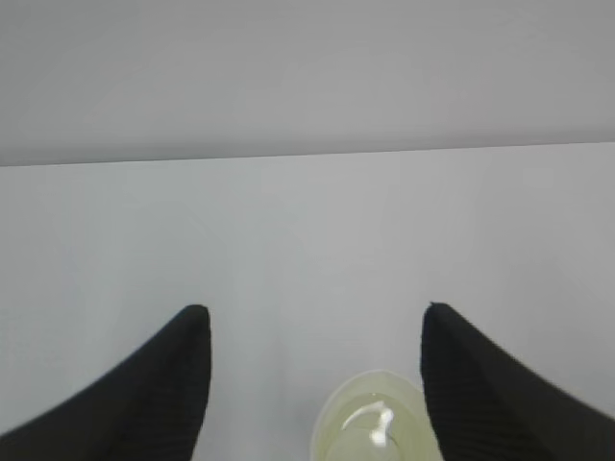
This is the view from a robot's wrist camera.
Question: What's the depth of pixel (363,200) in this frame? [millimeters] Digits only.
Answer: 456

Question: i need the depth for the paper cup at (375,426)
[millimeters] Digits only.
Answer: 298

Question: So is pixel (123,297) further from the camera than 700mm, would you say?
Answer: no

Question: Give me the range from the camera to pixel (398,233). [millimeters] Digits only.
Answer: 431

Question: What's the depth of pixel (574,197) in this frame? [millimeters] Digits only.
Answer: 463

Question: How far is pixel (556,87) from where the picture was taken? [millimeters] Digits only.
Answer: 473

